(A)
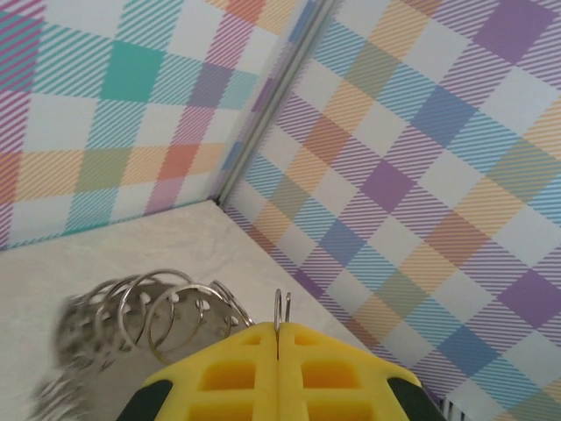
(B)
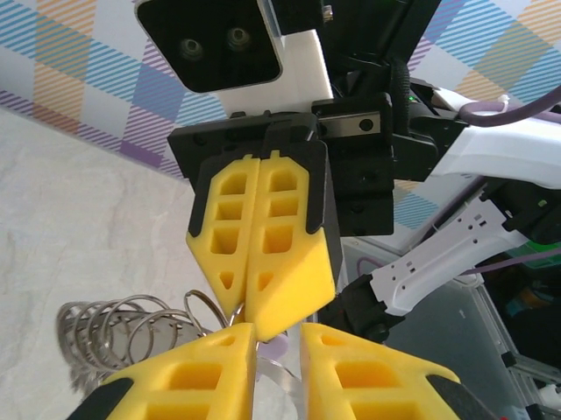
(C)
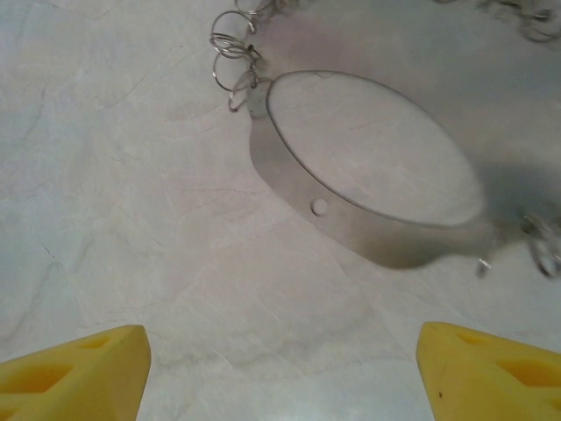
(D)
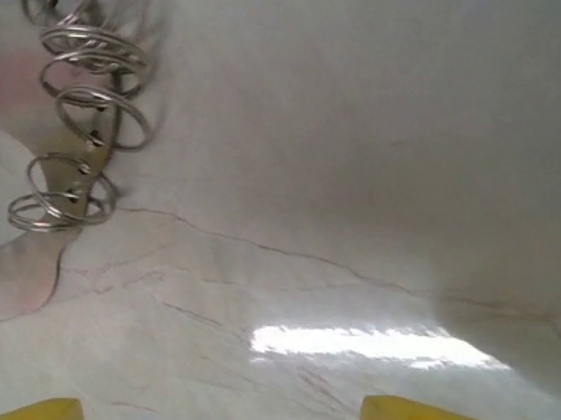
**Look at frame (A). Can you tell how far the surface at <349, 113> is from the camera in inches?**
30.0

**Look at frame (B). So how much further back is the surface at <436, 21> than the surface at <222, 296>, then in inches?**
17.7

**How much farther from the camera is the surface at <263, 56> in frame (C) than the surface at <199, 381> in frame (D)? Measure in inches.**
1.5

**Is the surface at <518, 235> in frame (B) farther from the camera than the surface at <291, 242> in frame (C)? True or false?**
True

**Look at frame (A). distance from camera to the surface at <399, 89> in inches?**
27.6

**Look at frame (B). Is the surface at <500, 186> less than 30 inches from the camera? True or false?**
True

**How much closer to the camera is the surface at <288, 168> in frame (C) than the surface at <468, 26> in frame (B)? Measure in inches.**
15.2

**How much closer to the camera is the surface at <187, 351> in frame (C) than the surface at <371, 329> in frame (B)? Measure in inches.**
11.1

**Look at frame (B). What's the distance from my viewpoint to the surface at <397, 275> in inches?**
19.1

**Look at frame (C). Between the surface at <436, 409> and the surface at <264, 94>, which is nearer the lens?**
surface at <436, 409>

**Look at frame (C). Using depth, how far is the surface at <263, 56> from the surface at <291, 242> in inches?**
3.9

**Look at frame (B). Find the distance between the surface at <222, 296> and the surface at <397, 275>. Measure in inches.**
16.7

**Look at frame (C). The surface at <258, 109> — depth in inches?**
7.3

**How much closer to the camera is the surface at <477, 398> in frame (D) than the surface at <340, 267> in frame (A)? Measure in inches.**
28.8

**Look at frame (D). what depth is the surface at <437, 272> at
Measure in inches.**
4.3

